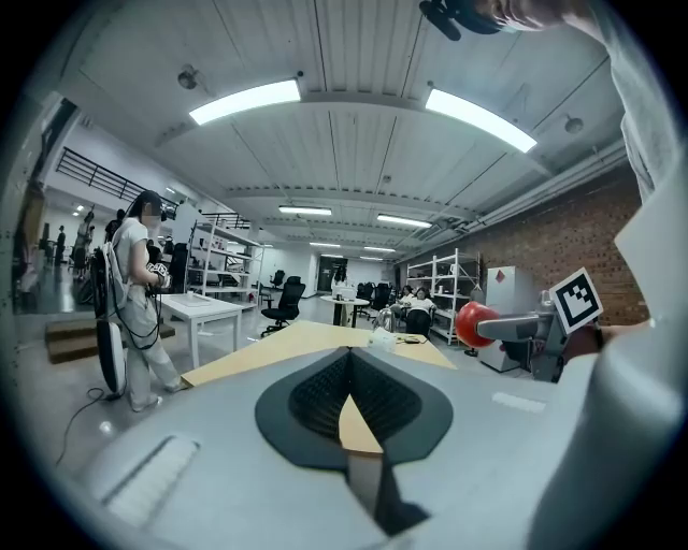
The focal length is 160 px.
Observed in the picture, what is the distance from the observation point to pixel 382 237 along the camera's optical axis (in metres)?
5.298

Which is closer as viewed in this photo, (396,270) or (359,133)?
(359,133)

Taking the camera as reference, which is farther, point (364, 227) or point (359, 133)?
point (364, 227)

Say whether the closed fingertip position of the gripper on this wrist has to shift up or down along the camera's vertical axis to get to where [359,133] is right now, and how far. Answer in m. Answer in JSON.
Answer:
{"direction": "up", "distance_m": 1.712}

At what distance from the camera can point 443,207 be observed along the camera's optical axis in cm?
289.0

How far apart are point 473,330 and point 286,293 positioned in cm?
297.1

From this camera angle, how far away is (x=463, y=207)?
286.3 cm

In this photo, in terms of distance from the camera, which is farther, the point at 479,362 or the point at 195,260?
the point at 195,260

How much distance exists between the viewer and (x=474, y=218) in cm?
285.4

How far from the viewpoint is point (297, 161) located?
218.4cm

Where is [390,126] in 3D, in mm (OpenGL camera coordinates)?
(505, 1640, -1433)

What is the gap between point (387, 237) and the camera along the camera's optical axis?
17.038 ft

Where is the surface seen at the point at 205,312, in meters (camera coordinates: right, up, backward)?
(-1.045, -0.308, -0.969)

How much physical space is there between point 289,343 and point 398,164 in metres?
2.559

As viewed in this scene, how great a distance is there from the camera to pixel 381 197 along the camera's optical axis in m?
2.924

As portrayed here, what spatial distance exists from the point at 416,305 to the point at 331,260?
3.701 meters

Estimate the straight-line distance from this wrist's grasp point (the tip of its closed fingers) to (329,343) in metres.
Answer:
0.867

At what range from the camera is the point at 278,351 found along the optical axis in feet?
2.225

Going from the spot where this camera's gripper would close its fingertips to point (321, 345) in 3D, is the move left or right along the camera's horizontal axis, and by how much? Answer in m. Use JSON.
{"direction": "left", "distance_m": 0.141}

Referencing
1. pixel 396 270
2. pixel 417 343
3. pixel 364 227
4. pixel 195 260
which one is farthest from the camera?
pixel 396 270

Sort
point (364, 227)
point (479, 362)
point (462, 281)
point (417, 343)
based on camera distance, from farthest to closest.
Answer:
point (364, 227), point (462, 281), point (479, 362), point (417, 343)

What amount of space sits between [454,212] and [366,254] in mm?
3236

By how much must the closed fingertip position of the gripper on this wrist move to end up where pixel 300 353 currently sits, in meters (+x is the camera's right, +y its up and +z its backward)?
(-0.223, -0.341, -0.593)

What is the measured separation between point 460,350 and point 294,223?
5.281 metres

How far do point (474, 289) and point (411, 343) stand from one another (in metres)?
2.439

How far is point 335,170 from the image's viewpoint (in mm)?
2372

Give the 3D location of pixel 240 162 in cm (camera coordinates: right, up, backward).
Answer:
(-176.6, 181.4, -212.4)
